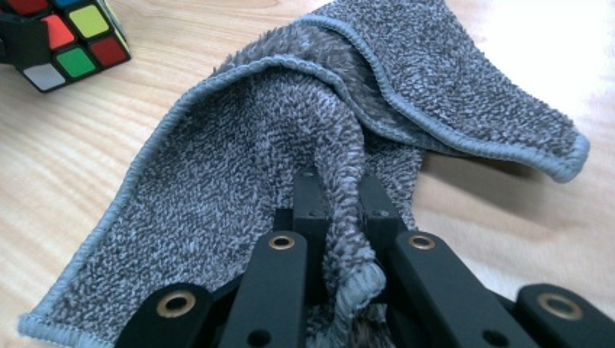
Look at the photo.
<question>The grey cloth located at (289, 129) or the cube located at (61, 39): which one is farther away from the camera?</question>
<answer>Farther: the cube</answer>
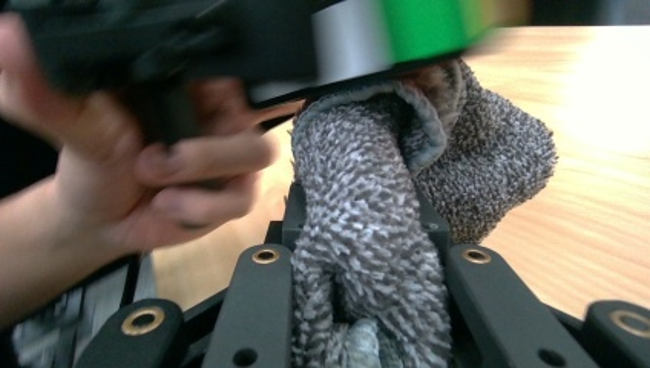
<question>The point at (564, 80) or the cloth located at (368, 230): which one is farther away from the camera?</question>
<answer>Farther: the point at (564, 80)</answer>
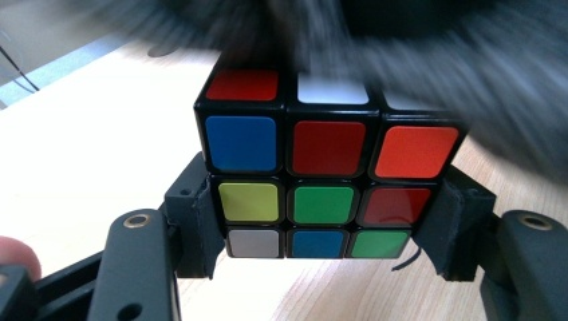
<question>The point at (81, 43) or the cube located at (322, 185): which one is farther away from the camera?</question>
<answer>Farther: the point at (81, 43)</answer>
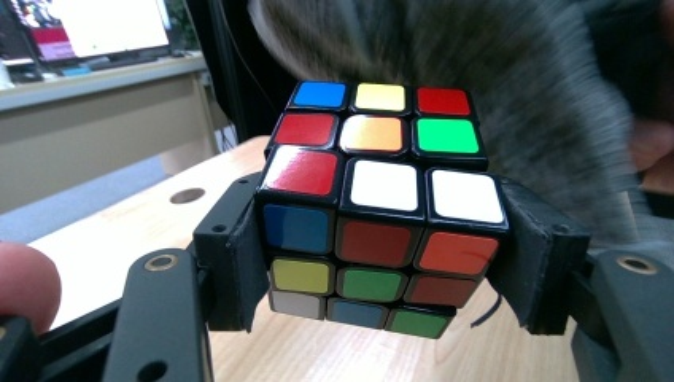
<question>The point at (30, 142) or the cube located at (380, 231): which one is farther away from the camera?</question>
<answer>Farther: the point at (30, 142)</answer>
